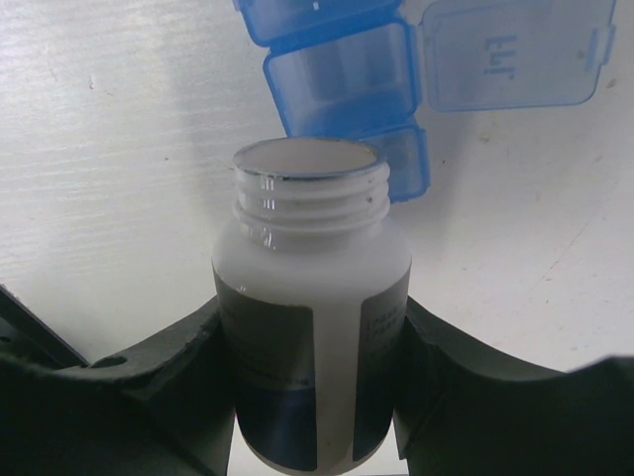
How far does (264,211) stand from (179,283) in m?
0.125

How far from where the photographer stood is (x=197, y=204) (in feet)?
0.520

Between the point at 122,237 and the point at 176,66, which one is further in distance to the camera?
the point at 122,237

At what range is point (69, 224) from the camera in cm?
16.7

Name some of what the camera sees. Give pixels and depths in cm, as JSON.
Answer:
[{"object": "uncapped white bottle", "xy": [312, 317], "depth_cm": 8.6}]

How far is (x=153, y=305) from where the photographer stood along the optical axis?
8.13 inches

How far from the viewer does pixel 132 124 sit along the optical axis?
5.28 inches

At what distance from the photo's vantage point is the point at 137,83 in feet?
0.408

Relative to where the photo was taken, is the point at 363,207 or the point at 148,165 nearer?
the point at 363,207

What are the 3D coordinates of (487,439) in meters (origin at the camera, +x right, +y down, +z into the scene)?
(0.027, 0.032, 0.061)

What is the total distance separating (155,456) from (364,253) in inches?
2.24

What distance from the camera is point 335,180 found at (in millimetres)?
82

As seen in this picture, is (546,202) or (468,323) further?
(468,323)

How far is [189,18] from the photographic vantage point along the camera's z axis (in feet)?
0.363

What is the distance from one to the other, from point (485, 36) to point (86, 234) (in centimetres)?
17.2

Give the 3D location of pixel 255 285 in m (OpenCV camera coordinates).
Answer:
(-0.014, 0.010, 0.087)

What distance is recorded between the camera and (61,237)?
0.173 m

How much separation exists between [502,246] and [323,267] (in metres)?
0.119
